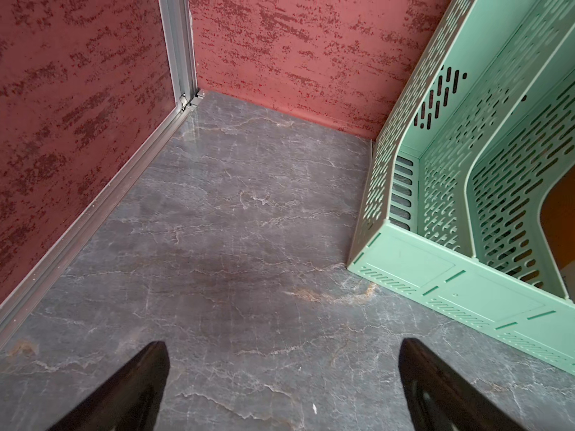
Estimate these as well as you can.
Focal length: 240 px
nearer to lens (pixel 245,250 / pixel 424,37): pixel 245,250
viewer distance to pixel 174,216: 28.1 centimeters
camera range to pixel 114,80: 30.7 centimeters
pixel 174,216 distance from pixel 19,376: 16.7 centimeters
